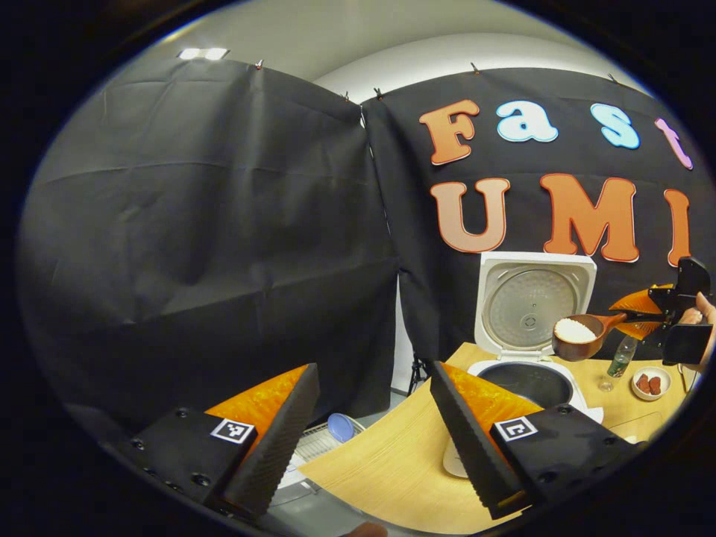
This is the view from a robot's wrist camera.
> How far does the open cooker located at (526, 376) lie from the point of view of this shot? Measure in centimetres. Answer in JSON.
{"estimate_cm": 36.6}
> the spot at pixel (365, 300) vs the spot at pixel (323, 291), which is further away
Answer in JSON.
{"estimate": "spot at pixel (365, 300)"}
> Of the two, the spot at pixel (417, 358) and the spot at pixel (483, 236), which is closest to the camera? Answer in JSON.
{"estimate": "spot at pixel (483, 236)"}
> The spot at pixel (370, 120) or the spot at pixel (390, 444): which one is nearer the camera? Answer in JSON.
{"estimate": "spot at pixel (390, 444)"}
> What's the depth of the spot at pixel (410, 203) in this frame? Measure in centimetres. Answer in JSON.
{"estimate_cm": 100.0}
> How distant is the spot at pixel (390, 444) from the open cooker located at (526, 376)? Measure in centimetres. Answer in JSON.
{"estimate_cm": 33.1}
